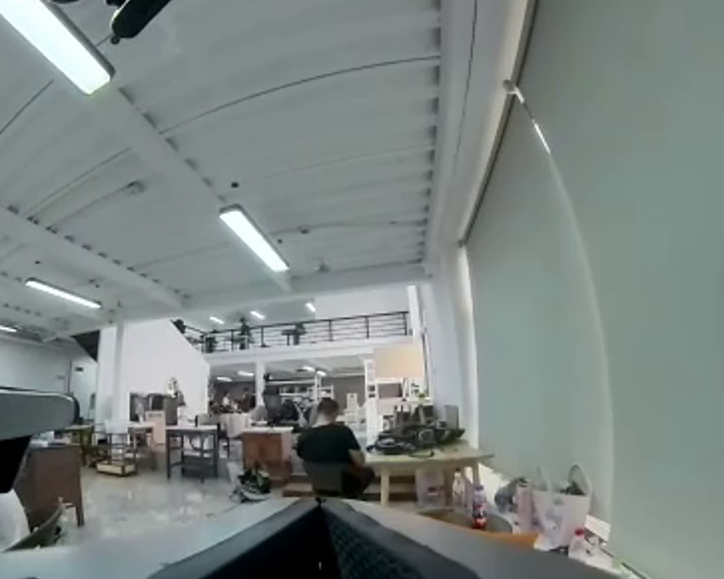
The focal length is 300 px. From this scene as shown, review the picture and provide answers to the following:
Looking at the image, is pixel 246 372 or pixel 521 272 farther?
pixel 246 372

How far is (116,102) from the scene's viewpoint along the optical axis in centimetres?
136.0

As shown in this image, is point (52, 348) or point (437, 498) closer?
point (437, 498)

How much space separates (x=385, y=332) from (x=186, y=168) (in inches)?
163.84

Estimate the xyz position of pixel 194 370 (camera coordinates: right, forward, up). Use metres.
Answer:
(-2.936, 4.664, -1.348)

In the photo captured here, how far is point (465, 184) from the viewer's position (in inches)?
87.28

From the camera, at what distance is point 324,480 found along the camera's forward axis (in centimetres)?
196.6

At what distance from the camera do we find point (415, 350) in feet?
18.370

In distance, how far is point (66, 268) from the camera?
9.716 feet

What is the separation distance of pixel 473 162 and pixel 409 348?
4.135 m

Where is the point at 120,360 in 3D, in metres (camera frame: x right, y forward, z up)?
(-3.925, 3.918, -1.016)

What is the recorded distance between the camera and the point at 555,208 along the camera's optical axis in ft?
4.201

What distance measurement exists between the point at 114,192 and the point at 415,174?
8.313 ft

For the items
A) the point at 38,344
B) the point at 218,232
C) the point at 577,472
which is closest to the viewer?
the point at 577,472

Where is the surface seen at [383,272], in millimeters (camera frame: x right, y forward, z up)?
(292, 4082, 228)

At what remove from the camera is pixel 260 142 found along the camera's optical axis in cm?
201.9

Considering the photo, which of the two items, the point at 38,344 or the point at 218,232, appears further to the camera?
the point at 38,344

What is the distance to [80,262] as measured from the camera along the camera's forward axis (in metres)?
2.789

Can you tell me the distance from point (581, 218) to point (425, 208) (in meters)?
1.977

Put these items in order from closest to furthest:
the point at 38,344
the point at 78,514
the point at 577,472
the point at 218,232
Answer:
1. the point at 577,472
2. the point at 78,514
3. the point at 218,232
4. the point at 38,344

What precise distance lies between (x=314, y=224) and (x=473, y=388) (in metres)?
2.185

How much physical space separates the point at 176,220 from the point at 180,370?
3112 millimetres

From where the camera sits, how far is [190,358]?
469.0cm
